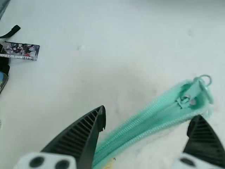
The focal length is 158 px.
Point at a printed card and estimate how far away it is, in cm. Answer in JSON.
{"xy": [19, 51], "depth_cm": 46.3}
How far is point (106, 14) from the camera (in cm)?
44.5
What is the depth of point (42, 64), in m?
0.447
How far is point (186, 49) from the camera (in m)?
0.347
